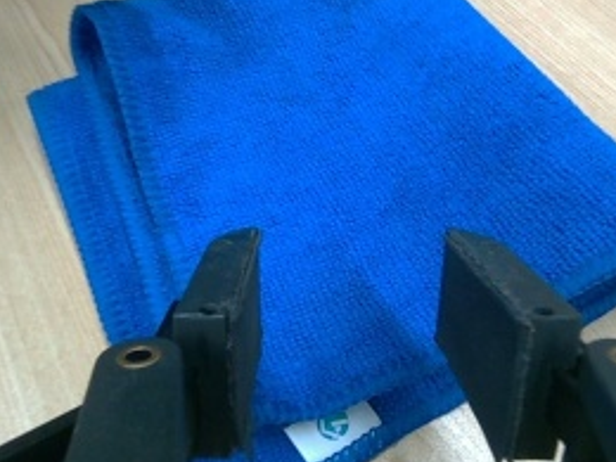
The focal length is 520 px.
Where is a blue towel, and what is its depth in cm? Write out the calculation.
Position in the image: (302, 100)
Opposite edges: (100, 310), (518, 53)
Apparent size = √((518 - 100)² + (310 - 53)²) = 491 px
Physical size ≈ 15.0 cm
Depth = focal length × physical size / apparent size = 520 × 15.0 / 491 = 15.9 cm
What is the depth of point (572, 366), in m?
0.068
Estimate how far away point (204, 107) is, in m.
0.163
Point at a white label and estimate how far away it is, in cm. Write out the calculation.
Position in the image: (323, 434)
Opposite edges: (296, 449), (367, 406)
Apparent size = √((367 - 296)² + (449 - 406)²) = 83 px
Physical size ≈ 2.0 cm
Depth = focal length × physical size / apparent size = 520 × 2.0 / 83 = 12.5 cm
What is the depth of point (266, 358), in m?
0.126
